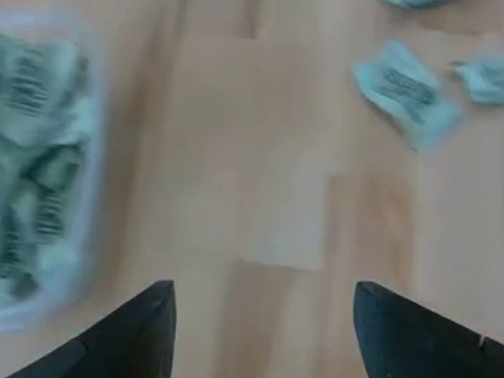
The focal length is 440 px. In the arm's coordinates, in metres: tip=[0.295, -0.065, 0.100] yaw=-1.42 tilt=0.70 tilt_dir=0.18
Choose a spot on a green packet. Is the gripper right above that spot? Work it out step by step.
Green packet: pixel (399, 84)
Going straight down, the gripper lands at: (255, 338)
Error right in the picture ~ 0.077 m
Error up in the picture ~ 0.125 m
Picture right, in the arm's axes = (cos(yaw), sin(yaw)) = (cos(-1.42), sin(-1.42)) = (0.150, -0.989)
Picture up, in the arm's axes = (-sin(yaw), cos(yaw)) = (0.989, 0.150)
Move = error right * picture right + error up * picture up = 0.077 * (0.150, -0.989) + 0.125 * (0.989, 0.150) = (0.135, -0.057) m
Goal = tip + move = (0.295, -0.065) + (0.135, -0.057) = (0.430, -0.122) m
Length of the move = sqrt(0.135**2 + (-0.057)**2) = 0.147 m
Lined up (within 0.02 m)? 0.147 >= 0.02, so no
